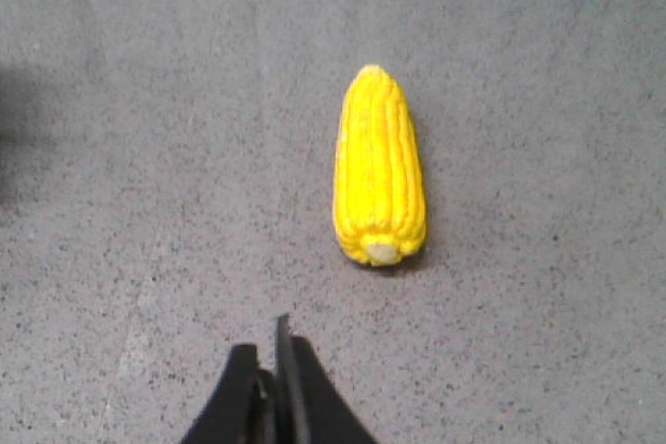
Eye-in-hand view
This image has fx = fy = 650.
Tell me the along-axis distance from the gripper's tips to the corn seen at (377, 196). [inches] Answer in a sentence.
The approach depth from the fingertips to the corn seen at (377, 196) is about 9in.

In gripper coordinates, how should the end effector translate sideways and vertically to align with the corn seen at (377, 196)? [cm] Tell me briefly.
Go 6cm to the right and 5cm down.

